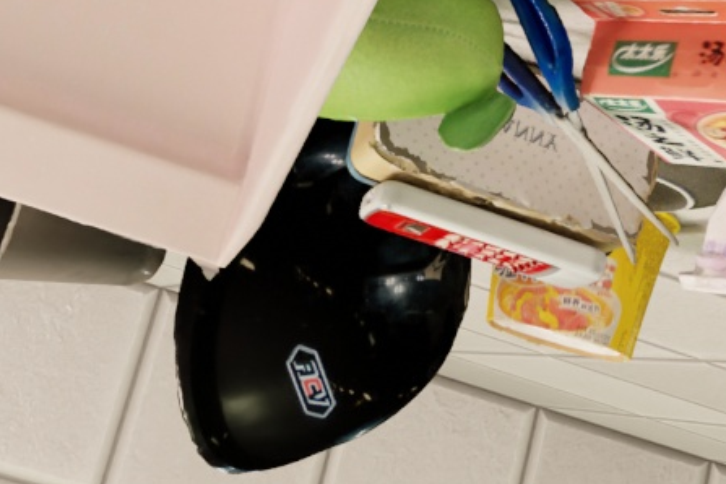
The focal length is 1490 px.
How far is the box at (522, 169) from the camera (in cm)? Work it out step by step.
Opposite edges: (386, 122), (647, 198)
Physical span parallel to the image plane ≈ 15.4 cm
Apparent span = √((647 − 386)² + (198 − 122)²) = 272 px
Depth = focal length × physical span / apparent span = 1490 × 15.4 / 272 = 84.4 cm
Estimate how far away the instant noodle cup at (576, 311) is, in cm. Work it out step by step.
Opposite edges: (487, 300), (678, 229)
Physical span parallel to the image plane ≈ 15.2 cm
Apparent span = √((678 − 487)² + (300 − 229)²) = 204 px
Depth = focal length × physical span / apparent span = 1490 × 15.2 / 204 = 111.0 cm
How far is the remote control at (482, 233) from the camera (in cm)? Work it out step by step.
Opposite edges: (363, 197), (603, 278)
Physical span parallel to the image plane ≈ 14.2 cm
Apparent span = √((603 − 363)² + (278 − 197)²) = 253 px
Depth = focal length × physical span / apparent span = 1490 × 14.2 / 253 = 83.6 cm
